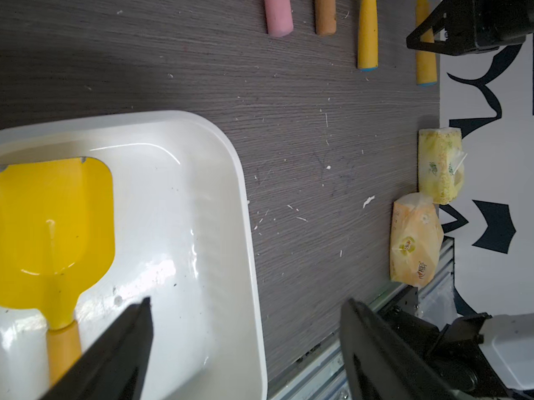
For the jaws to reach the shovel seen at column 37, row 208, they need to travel 4.2 in left, 0.0 in up and 2.4 in forward.
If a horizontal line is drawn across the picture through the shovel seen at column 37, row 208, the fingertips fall below it.
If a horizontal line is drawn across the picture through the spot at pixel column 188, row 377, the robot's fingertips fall above it.
